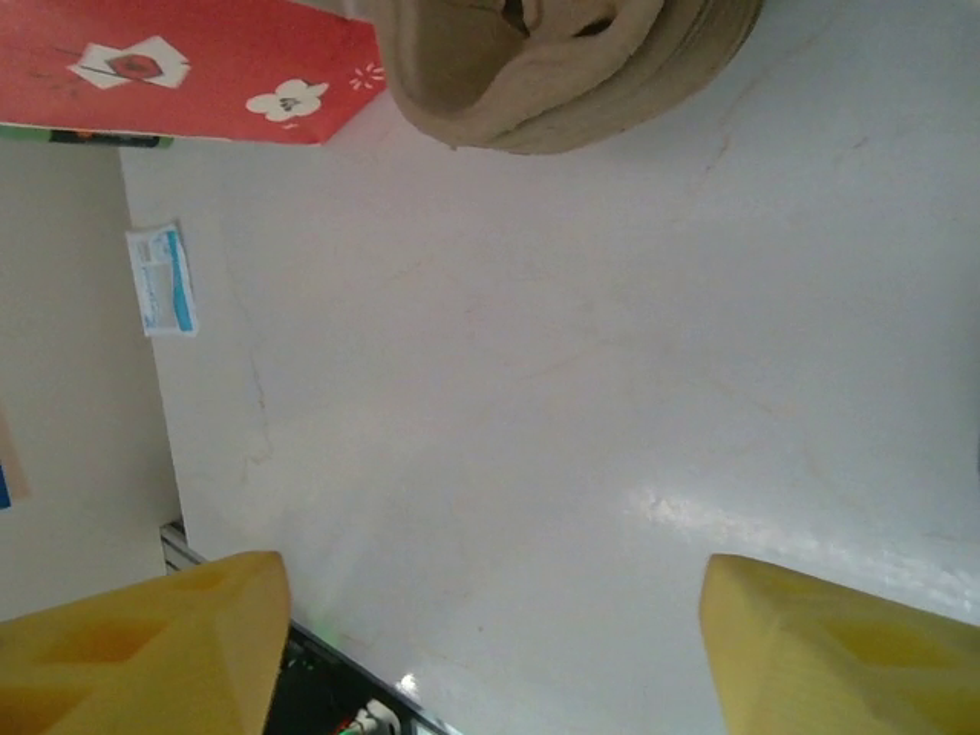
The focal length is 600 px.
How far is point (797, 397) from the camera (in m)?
0.216
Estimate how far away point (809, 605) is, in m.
0.074
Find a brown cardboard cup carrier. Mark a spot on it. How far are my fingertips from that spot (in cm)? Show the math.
Where the fingertips would meet: pixel (495, 582), depth ≈ 9.4 cm
Brown cardboard cup carrier: pixel (509, 75), depth ≈ 16.2 cm
Ahead = object depth - fingertip depth = 16.2 - 9.4 = 6.8 cm
Right of the fingertips ≈ 0.5 cm
Down from the fingertips ≈ -11.3 cm
Total distance = √(ahead² + right² + down²) = √(6.8² + 0.5² + (-11.3)²) = 13.2 cm
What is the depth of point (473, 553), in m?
0.347
